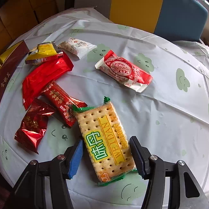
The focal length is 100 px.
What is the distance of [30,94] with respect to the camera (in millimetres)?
135

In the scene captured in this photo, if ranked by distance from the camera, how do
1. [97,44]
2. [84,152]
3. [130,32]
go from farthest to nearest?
[130,32]
[97,44]
[84,152]

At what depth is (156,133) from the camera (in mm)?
123

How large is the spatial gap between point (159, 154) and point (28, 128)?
0.183 m

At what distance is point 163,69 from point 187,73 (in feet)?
0.285

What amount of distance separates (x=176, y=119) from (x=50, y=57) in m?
0.249

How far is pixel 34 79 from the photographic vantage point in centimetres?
14.2

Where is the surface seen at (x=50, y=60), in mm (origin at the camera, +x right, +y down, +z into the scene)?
(-103, -86, 155)

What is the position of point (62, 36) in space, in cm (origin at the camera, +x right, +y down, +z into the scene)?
(-12.3, -20.3, 22.3)

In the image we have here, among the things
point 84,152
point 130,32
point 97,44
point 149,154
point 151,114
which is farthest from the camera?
point 130,32

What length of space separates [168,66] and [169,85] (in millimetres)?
56

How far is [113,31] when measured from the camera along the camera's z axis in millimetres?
221

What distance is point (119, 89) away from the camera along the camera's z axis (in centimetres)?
15.0

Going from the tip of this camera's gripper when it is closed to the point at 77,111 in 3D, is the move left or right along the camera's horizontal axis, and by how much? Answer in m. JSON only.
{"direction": "left", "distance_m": 0.037}

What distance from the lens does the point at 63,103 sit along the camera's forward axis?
0.124 m

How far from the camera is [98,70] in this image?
0.165 metres

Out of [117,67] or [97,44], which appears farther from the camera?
[97,44]

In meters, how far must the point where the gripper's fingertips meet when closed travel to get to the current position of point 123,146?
0.031

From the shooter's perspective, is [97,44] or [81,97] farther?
[97,44]

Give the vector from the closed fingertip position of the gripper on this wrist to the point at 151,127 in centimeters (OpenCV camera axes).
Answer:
(6.2, -1.5, 0.1)

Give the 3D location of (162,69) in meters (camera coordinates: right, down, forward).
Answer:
(0.120, -0.077, 0.172)

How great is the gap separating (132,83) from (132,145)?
0.304 feet

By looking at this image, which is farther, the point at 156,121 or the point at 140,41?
the point at 140,41

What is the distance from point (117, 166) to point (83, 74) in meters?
0.146

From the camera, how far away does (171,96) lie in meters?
0.147

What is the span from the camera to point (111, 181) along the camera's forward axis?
0.090m

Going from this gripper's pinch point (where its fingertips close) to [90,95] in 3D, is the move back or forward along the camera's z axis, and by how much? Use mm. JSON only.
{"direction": "forward", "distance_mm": 20}
